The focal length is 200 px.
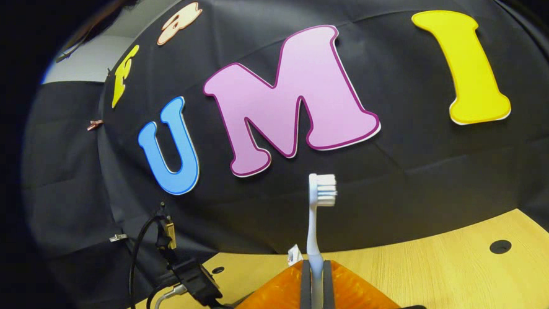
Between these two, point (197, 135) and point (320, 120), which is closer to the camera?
point (320, 120)

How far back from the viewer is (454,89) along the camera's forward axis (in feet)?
0.776

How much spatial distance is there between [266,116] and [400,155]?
291mm

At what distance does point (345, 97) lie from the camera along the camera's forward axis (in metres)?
0.350

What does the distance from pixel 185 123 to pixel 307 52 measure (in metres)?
0.396

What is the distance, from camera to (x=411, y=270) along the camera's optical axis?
26.9 centimetres

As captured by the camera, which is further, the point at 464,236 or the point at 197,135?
the point at 197,135

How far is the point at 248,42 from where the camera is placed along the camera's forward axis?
1.404ft

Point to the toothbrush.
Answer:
(313,237)

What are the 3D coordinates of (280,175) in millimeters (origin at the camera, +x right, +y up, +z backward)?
(13, -55, -455)

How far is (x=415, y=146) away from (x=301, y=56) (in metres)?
0.310

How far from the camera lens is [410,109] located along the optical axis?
0.968ft

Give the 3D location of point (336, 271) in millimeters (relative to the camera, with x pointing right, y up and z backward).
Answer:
(37, -87, -105)

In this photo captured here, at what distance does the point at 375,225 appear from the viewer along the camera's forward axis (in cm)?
39.6

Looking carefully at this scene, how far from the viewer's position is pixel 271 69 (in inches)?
16.15

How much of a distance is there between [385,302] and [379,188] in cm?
34.3

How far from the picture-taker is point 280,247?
57.1 cm

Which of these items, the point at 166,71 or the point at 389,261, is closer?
the point at 389,261
